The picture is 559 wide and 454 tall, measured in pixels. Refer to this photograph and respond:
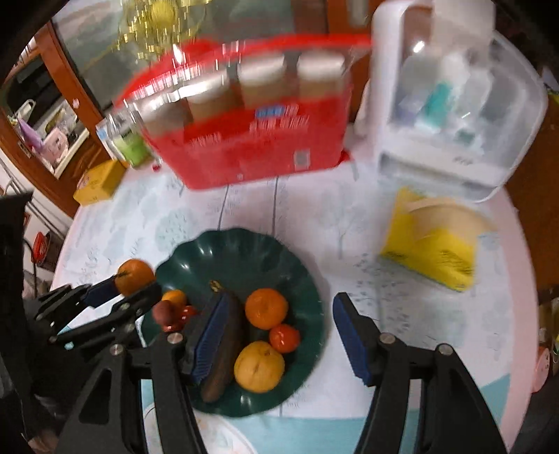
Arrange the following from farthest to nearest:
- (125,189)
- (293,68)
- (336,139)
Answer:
(125,189) → (336,139) → (293,68)

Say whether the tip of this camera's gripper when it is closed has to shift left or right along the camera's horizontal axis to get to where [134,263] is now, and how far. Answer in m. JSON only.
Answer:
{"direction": "left", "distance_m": 0.129}

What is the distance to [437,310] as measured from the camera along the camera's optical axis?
0.213 meters

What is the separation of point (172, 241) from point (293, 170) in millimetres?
226

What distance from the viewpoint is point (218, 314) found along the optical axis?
0.319ft

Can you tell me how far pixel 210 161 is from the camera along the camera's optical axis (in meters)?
0.280

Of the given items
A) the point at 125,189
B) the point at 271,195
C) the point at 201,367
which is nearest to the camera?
the point at 201,367

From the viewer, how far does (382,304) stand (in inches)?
9.15

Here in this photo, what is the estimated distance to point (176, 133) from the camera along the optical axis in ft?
0.723

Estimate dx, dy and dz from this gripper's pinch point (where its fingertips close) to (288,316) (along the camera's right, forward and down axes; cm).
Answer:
(0.7, 10.6, 5.1)

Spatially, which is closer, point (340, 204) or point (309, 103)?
point (309, 103)

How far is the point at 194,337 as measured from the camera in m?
0.075

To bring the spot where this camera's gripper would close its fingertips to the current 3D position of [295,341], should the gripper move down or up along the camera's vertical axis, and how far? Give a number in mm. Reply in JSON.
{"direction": "down", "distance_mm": 67}

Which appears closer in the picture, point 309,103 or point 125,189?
point 309,103

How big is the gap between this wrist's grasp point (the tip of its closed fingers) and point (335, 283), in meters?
0.142

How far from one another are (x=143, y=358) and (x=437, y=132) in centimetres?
35.8

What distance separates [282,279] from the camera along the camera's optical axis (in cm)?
25.3

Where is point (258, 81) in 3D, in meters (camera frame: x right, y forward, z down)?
(-0.024, 0.186, -0.174)

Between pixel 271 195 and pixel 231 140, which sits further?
pixel 271 195

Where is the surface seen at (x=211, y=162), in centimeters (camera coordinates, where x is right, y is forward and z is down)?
(-10.1, 28.4, -11.3)

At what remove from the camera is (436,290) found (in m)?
0.224

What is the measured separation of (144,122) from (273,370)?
1.051 feet

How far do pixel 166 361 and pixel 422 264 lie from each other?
255mm

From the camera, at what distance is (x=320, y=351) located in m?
0.198

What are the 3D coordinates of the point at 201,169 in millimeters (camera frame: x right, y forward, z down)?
(-120, 295, -107)

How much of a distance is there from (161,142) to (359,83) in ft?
1.216

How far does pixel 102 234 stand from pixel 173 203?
0.693 feet
